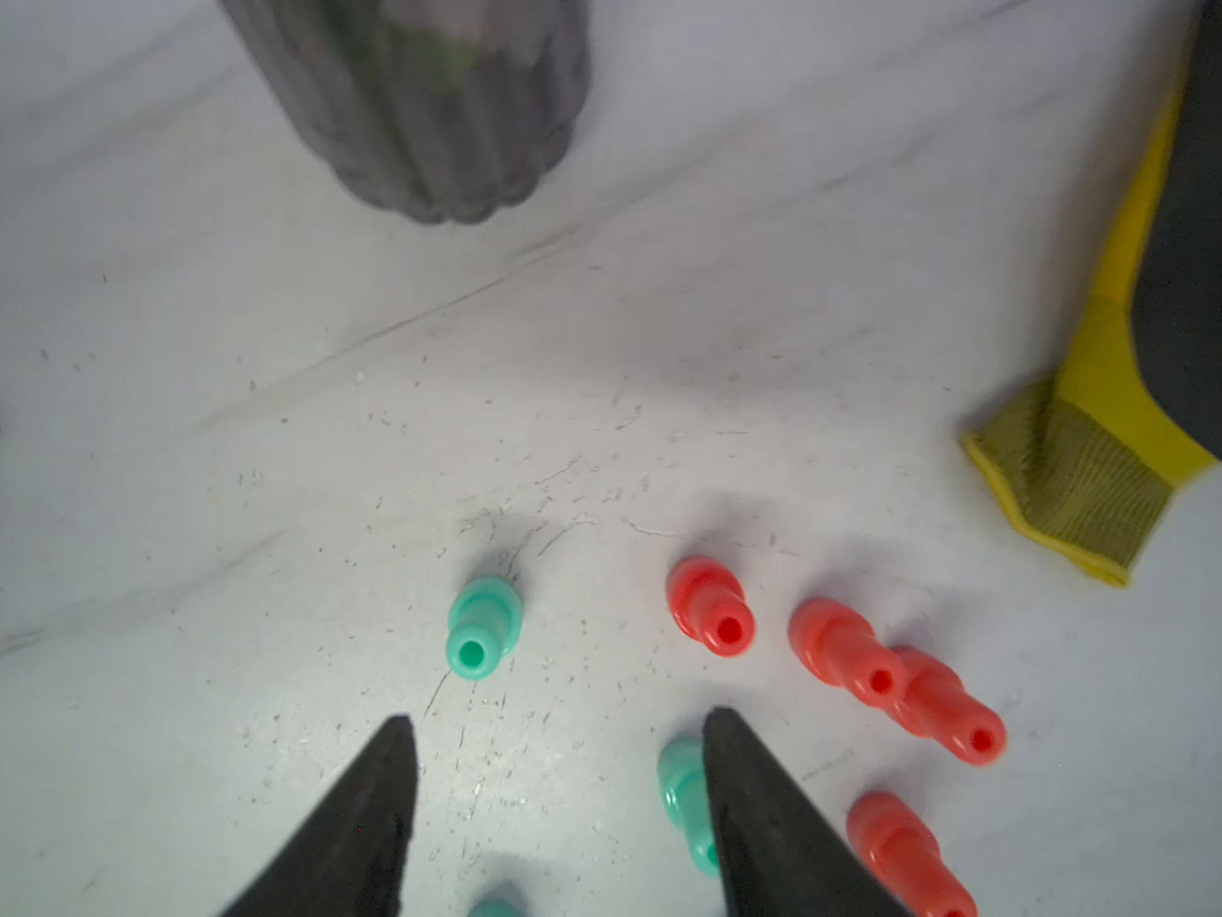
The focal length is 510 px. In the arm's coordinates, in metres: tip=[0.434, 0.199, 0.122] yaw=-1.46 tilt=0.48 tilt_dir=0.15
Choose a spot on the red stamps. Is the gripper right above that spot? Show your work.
Red stamps: pixel (848, 651)
Spot straight below the gripper: (564, 592)
Error right in the picture ≈ 0.093 m
Error up in the picture ≈ -0.009 m
Picture right, in the arm's axes = (cos(yaw), sin(yaw)) = (cos(-1.46), sin(-1.46)) = (0.111, -0.994)
Picture up, in the arm's axes = (-sin(yaw), cos(yaw)) = (0.994, 0.111)
Move = error right × picture right + error up × picture up = 0.093 × (0.111, -0.994) + (-0.009) × (0.994, 0.111) = (0.001, -0.093) m
New position = tip + move = (0.434, 0.199) + (0.001, -0.093) = (0.435, 0.106) m
Distance to move = √(0.001² + (-0.093)²) = 0.093 m
Lined up (within 0.02 m)? 0.093 ≥ 0.02, so no
